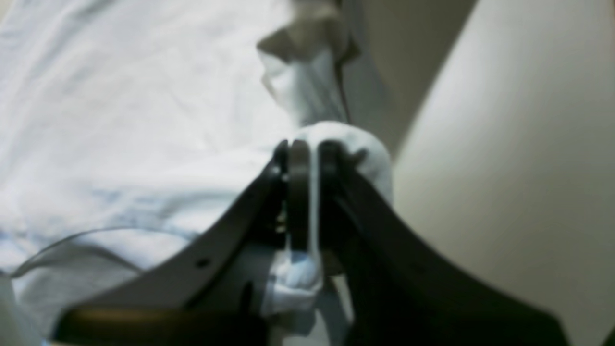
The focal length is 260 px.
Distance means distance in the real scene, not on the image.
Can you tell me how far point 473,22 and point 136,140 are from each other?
0.904ft

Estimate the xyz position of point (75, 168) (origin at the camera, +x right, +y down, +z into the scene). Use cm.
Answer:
(-22.2, -0.4, 24.8)

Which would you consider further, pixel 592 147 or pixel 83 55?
pixel 83 55

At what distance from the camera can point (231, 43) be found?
0.217m

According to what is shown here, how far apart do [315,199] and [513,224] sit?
12.7 centimetres

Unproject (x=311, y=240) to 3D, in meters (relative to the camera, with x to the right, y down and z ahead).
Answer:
(0.001, 0.025, 0.099)

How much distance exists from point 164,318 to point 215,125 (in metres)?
0.192

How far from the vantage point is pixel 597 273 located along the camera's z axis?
0.134 m

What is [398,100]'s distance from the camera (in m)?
0.173

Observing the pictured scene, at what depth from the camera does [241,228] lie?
0.070m

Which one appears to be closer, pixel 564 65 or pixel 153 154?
pixel 564 65

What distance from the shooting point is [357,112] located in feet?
0.588

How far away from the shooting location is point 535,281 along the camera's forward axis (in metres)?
0.141

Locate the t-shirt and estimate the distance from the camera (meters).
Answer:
[120,119], 0.241 meters

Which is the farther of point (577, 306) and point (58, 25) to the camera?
point (58, 25)

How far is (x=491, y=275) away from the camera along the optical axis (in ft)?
0.483

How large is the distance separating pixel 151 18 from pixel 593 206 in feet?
1.173

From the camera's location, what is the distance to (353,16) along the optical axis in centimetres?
18.9
